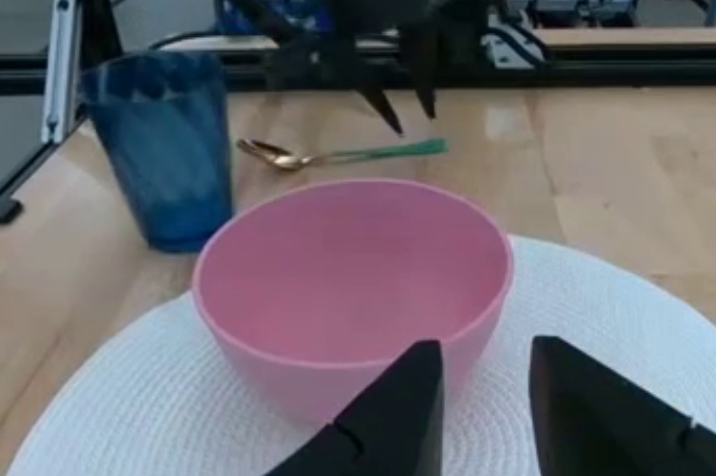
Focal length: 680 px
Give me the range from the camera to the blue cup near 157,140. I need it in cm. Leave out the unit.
40.5
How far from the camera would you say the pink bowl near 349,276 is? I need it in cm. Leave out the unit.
39.3
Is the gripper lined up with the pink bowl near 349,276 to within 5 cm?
No.
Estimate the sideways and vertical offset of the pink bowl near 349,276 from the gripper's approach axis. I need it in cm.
left: 5.1; down: 9.8
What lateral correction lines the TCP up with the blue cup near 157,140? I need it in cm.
left: 16.7
